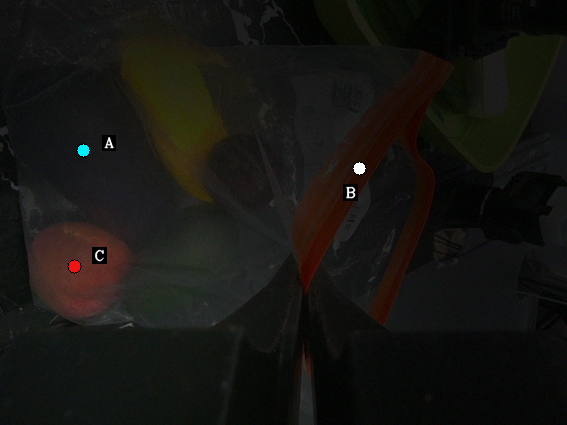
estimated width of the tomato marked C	68 millimetres
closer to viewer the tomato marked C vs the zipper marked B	the zipper
